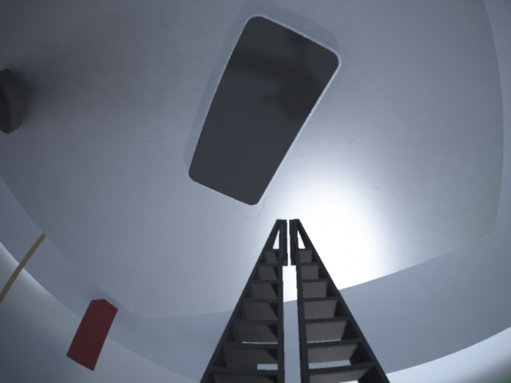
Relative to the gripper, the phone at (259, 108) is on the left.
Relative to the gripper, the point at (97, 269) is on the left.
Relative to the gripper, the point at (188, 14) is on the left.
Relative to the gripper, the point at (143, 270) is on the left.
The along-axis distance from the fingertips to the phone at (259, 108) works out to 8.5 cm.
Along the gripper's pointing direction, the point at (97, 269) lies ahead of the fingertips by 11.1 cm.
